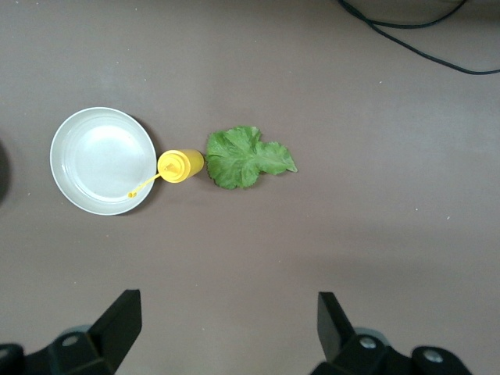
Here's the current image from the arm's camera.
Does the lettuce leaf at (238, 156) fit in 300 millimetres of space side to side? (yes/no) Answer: yes
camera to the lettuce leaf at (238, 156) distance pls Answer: Estimated at 22.1 inches.
